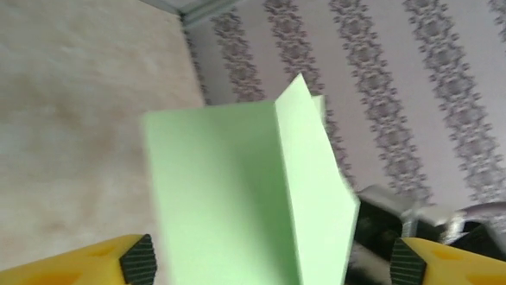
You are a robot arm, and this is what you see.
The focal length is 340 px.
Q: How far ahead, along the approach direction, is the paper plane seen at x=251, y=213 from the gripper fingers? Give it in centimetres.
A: 3.9
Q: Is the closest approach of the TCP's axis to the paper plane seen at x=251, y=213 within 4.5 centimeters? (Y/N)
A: Y.
